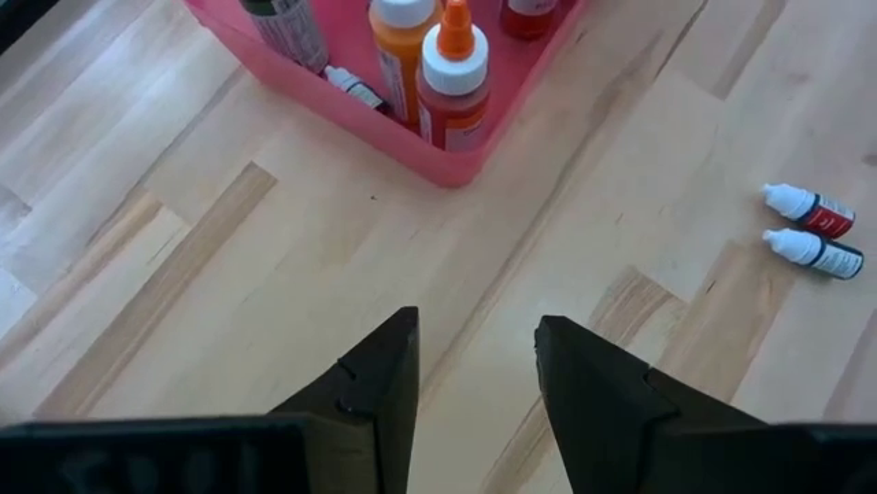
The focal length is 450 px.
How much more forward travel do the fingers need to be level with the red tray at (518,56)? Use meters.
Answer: around 0.216 meters
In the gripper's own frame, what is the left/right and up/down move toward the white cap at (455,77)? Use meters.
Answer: 0.005 meters left and 0.060 meters up
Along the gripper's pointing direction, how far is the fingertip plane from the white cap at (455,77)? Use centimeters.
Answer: around 9.3 centimeters
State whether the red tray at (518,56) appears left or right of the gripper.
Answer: right
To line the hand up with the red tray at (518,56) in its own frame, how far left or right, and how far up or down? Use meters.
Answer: 0.039 meters right and 0.076 meters up
